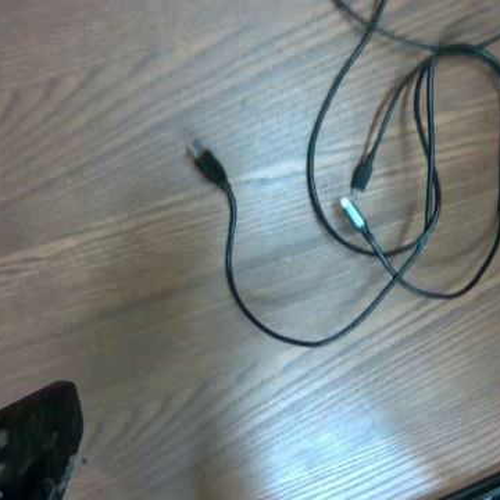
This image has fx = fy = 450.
(1) What is the remaining forward travel for the fingers to reach the small plug located at 202,157?
Solution: 31.2 cm
(2) Is the small plug located at 202,157 left or right of the gripper, and by how much?
Solution: Left: 9.0 cm
